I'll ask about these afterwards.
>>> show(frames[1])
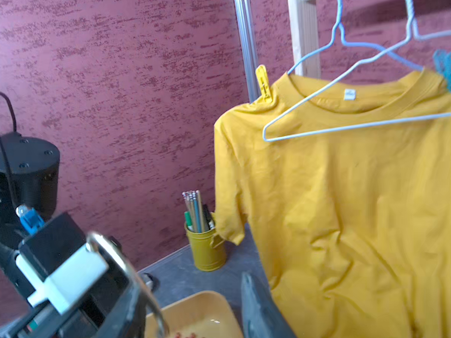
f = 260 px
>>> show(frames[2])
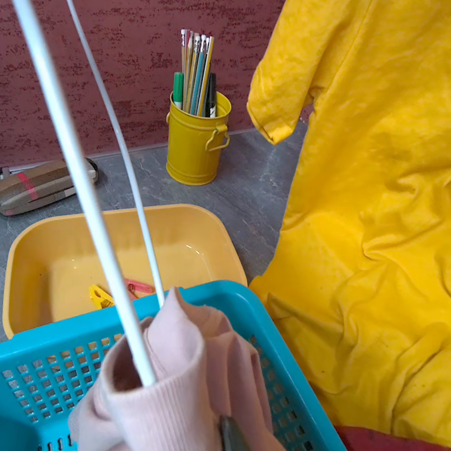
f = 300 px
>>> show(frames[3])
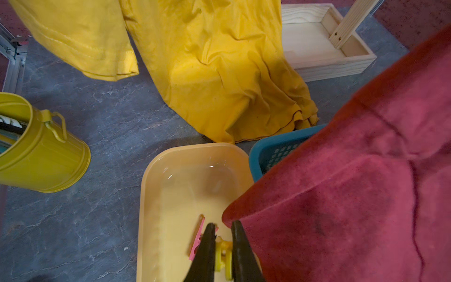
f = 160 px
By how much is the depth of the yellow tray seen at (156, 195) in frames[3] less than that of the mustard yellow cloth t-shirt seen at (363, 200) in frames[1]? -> 178 millimetres.
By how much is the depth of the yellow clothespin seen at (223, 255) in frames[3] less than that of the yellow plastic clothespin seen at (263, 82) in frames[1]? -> 322 millimetres.
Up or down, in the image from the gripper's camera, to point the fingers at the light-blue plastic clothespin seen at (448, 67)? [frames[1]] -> Up.
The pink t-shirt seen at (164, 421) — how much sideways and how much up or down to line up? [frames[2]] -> 6 millimetres to the left / 29 millimetres up.
